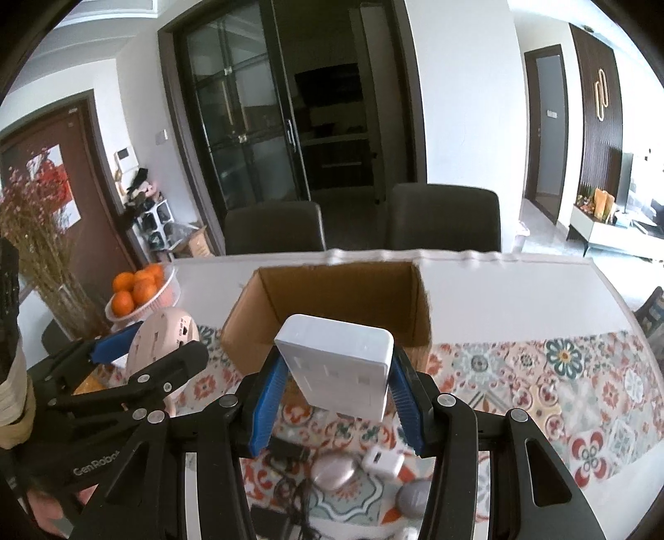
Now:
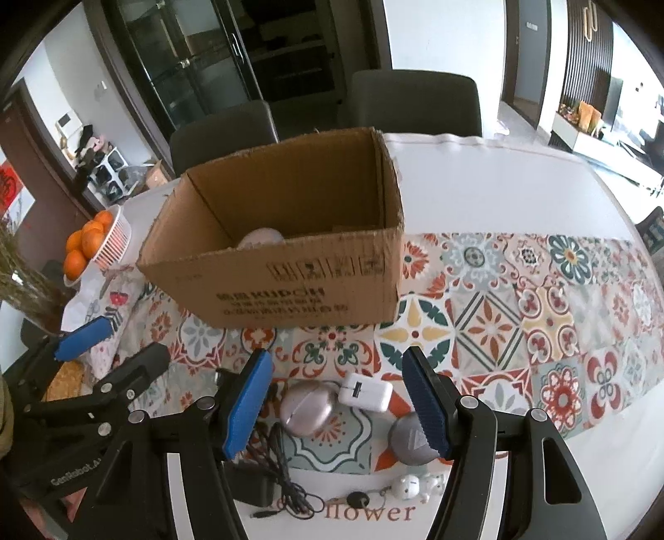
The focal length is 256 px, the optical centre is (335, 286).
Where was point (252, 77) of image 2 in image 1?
[300, 162]
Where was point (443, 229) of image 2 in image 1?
[457, 340]
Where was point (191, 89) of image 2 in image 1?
[244, 161]
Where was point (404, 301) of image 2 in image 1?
hidden
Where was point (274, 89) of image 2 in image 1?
[319, 177]
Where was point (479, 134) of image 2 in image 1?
[498, 247]
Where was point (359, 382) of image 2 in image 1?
[379, 453]
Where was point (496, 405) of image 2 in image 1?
[486, 478]
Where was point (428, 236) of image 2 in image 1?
[444, 346]
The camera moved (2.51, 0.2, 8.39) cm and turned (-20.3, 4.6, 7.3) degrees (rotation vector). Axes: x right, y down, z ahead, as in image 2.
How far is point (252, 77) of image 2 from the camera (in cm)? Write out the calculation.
In image 1: (300, 162)
Lens distortion: too large to triangulate
Estimated depth ≈ 100.1 cm
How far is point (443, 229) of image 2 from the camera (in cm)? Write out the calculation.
In image 1: (457, 340)
Lens distortion: too large to triangulate
Estimated depth ≈ 32.9 cm
